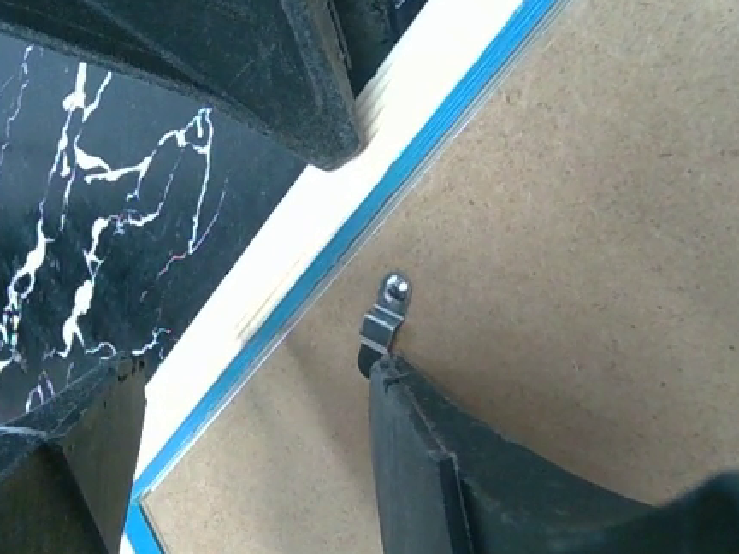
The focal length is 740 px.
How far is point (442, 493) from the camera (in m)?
0.080
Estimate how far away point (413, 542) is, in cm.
9.8
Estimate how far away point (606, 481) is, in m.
0.124
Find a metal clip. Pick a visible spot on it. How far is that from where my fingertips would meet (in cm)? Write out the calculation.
Where the fingertips would meet: pixel (251, 369), depth ~ 14.9 cm
Metal clip: pixel (382, 324), depth ~ 15.4 cm
Ahead = object depth - fingertip depth = 15.4 - 14.9 = 0.5 cm
Right of the fingertips ~ 2.7 cm
Down from the fingertips ~ -0.9 cm
Distance = sqrt(ahead**2 + right**2 + down**2) = sqrt(0.5**2 + 2.7**2 + (-0.9)**2) = 2.9 cm
